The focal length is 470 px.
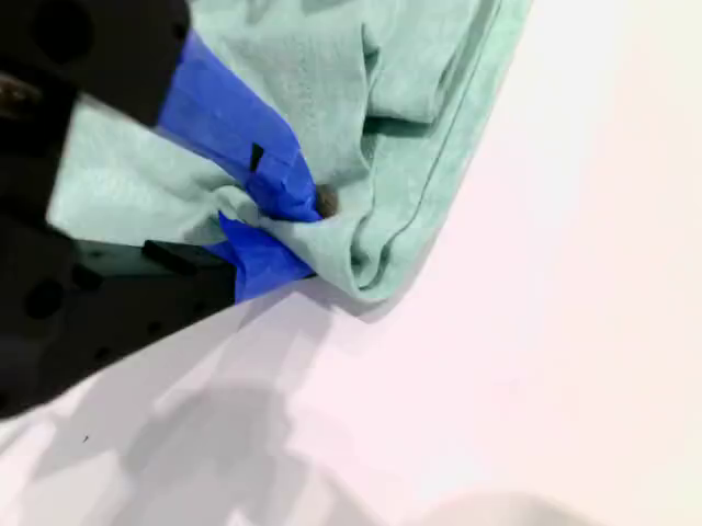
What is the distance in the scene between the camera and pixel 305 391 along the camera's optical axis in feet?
0.448

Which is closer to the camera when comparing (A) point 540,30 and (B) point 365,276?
(B) point 365,276

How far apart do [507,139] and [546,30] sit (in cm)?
4.7

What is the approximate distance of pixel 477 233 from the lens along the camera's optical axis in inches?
5.49

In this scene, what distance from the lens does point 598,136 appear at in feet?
0.459

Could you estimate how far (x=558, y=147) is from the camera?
5.61 inches

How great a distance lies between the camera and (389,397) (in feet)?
0.422

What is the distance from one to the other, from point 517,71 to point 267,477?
154mm

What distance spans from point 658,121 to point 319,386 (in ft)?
0.417

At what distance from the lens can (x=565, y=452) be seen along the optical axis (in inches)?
4.41

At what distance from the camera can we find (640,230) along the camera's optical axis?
12.7 centimetres

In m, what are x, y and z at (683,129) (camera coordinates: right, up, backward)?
(0.085, 0.038, -0.134)

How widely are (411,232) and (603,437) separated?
0.231 feet

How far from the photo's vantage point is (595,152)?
0.454ft

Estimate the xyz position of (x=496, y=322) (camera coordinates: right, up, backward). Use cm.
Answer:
(3.3, -2.1, -12.8)

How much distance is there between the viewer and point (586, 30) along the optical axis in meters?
0.155

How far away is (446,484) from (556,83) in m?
0.132

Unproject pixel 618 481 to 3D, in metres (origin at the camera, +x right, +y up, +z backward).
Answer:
(0.054, -0.056, -0.107)

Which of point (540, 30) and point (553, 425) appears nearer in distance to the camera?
point (553, 425)

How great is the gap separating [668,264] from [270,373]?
0.113 metres

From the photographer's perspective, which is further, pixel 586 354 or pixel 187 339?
pixel 187 339
